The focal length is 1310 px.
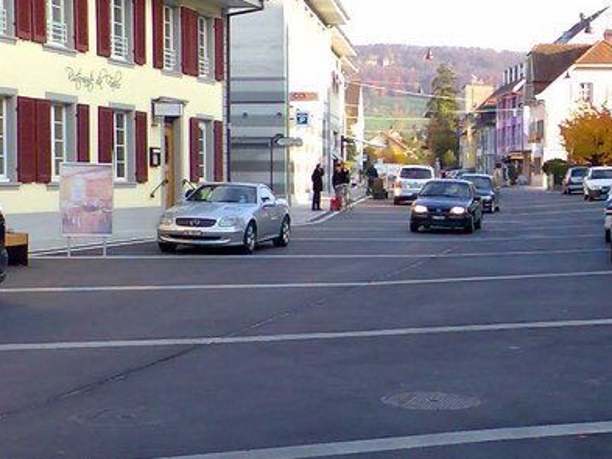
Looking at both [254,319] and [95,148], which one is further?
[95,148]

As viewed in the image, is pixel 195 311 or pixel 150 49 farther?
pixel 150 49

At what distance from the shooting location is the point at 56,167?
31123mm

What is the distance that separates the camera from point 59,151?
31.6m

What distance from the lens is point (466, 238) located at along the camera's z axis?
34262 mm

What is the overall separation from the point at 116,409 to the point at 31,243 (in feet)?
63.6

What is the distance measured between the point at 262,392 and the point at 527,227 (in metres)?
30.6

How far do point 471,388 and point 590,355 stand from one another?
232cm

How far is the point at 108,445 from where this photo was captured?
8.56 m

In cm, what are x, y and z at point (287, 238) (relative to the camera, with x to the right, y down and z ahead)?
(-43, 23, 3123)

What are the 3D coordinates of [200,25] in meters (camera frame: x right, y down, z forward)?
(-3.19, -6.18, 40.64)

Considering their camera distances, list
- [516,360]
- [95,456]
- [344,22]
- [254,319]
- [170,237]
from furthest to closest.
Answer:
[344,22], [170,237], [254,319], [516,360], [95,456]

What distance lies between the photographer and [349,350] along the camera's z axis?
13.0 m

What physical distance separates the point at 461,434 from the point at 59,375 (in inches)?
163

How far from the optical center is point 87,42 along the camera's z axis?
32572mm

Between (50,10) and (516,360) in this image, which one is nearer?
(516,360)

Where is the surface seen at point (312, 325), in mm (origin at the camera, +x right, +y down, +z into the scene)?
(73, 1110, 15090)

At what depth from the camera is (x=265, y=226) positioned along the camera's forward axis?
28973 millimetres

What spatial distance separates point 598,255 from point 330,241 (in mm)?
7723

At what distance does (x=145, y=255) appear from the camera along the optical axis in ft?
87.4

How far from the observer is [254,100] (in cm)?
6036

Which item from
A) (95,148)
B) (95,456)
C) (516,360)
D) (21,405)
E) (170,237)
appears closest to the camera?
(95,456)

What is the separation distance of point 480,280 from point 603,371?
9740 millimetres
